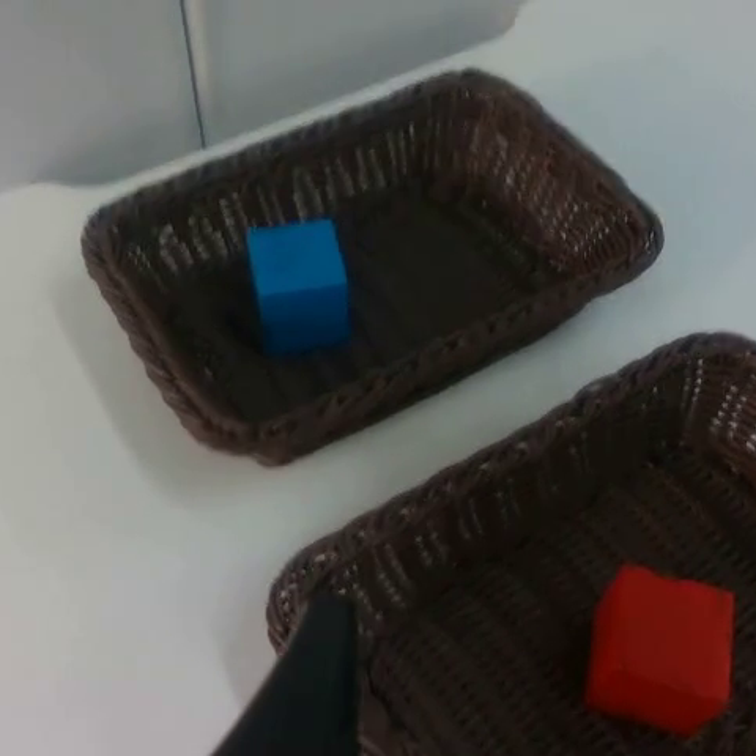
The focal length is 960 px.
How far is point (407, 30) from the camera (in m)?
0.747
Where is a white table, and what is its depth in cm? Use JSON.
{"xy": [10, 520], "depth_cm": 51.2}
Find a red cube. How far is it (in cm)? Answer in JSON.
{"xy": [657, 646], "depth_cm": 40.9}
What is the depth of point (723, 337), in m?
0.504
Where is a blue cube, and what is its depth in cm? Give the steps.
Location: (296, 282)
Edge pixels: (290, 223), (311, 351)
Apparent size = √((311 − 290)² + (351 − 223)²) = 130 px
True size ≈ 7.3 cm
Depth = focal length × true size / apparent size = 960 × 7.3 / 130 = 53.9 cm
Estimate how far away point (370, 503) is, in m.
0.518
